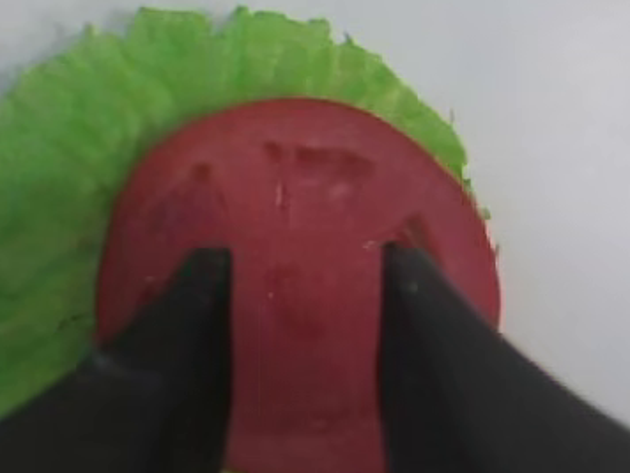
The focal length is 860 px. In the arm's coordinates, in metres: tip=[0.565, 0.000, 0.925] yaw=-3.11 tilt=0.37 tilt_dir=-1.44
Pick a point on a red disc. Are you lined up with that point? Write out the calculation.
Red disc: pixel (296, 199)
Where the gripper would land: (315, 254)
Error right in the image ≈ -0.004 m
Error up in the image ≈ 0.011 m
Image right, in the arm's axes = (cos(yaw), sin(yaw)) = (cos(-3.11), sin(-3.11)) = (-1.000, -0.032)
Image up, in the arm's axes = (-sin(yaw), cos(yaw)) = (0.032, -1.000)
Move = error right × image right + error up × image up = -0.004 × (-1.000, -0.032) + 0.011 × (0.032, -1.000) = (0.004, -0.011) m
Goal = tip + move = (0.565, 0.000) + (0.004, -0.011) = (0.569, -0.011) m
Distance to move = √(0.004² + (-0.011)²) = 0.012 m
Lined up (within 0.02 m)? 0.012 < 0.02, so yes
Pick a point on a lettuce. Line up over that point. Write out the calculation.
Lettuce: pixel (29, 188)
Where the gripper would land: (315, 254)
Error right in the image ≈ -0.063 m
Error up in the image ≈ 0.013 m
Image right, in the arm's axes = (cos(yaw), sin(yaw)) = (cos(-3.11), sin(-3.11)) = (-1.000, -0.032)
Image up, in the arm's axes = (-sin(yaw), cos(yaw)) = (0.032, -1.000)
Move = error right × image right + error up × image up = -0.063 × (-1.000, -0.032) + 0.013 × (0.032, -1.000) = (0.063, -0.011) m
Goal = tip + move = (0.565, 0.000) + (0.063, -0.011) = (0.628, -0.011) m
Distance to move = √(0.063² + (-0.011)²) = 0.064 m
Lined up before moving (within 0.02 m)? 0.064 ≥ 0.02, so no
